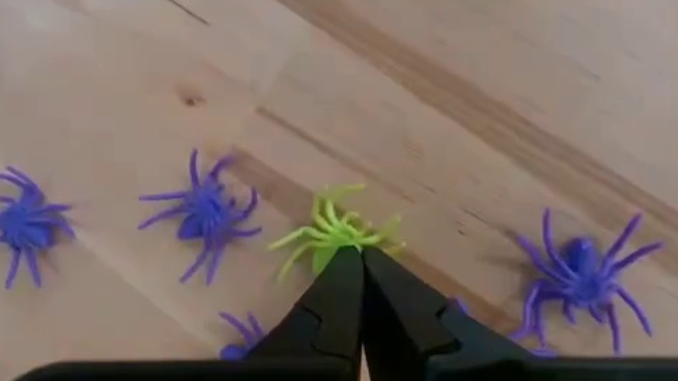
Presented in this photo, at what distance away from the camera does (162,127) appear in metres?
0.120

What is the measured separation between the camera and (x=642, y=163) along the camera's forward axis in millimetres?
103

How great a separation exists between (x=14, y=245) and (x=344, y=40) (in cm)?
11.3

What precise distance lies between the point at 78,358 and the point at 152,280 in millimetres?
36

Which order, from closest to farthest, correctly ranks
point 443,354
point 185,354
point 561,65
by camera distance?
point 443,354 → point 561,65 → point 185,354

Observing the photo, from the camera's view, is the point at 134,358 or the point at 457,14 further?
the point at 134,358

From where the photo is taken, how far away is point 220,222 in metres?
0.119

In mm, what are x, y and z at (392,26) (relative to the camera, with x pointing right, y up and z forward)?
(13, 40, 109)

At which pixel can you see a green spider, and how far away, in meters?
[334, 233], 0.115 meters

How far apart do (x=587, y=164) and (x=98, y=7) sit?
0.132 m

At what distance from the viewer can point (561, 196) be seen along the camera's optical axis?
0.349 feet

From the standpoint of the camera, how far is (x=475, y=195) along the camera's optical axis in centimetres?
10.9

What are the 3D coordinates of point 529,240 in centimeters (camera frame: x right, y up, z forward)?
(4.5, -1.2, 10.8)

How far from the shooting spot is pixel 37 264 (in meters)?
0.129

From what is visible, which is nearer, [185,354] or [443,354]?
[443,354]

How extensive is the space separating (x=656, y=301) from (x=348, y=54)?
0.304 feet

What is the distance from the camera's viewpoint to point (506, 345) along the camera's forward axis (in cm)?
6.3

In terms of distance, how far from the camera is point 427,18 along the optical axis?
4.23 inches
